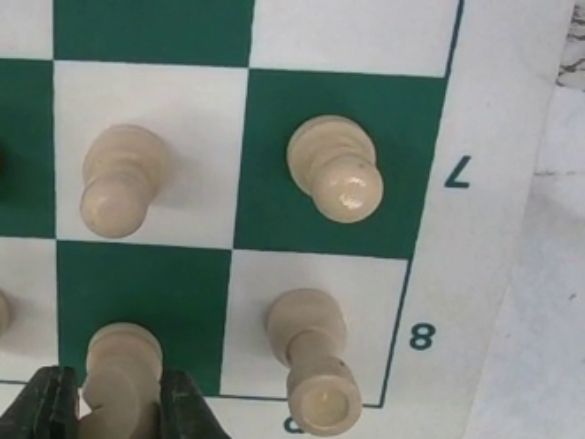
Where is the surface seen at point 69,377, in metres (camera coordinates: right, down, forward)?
(-0.039, 0.028, 0.129)

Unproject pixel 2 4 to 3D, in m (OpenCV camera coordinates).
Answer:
(-0.054, -0.040, 0.138)

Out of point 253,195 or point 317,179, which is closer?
point 317,179

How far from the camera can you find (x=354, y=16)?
14.7 centimetres

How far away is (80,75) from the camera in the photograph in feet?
0.473

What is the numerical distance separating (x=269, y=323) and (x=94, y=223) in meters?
0.053

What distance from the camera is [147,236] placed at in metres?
0.158

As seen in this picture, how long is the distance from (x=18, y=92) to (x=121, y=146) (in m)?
0.022

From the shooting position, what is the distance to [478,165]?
0.159 m

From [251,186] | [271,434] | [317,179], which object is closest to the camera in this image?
[317,179]

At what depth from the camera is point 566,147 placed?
0.161 metres

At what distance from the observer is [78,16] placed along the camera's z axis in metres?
0.141

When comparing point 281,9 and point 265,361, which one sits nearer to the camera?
point 281,9

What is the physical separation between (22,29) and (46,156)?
0.081 feet

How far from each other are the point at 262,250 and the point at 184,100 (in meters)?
0.035

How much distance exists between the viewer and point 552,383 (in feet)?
0.596

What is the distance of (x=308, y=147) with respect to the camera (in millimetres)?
145

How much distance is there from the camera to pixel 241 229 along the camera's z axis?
0.523 feet

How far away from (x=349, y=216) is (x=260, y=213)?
0.030 meters

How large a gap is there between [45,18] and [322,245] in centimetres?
7.1

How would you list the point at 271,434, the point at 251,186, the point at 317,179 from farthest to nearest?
1. the point at 271,434
2. the point at 251,186
3. the point at 317,179

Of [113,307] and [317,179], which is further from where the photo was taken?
[113,307]

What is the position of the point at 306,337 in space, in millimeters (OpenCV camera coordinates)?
(2, 24, 157)
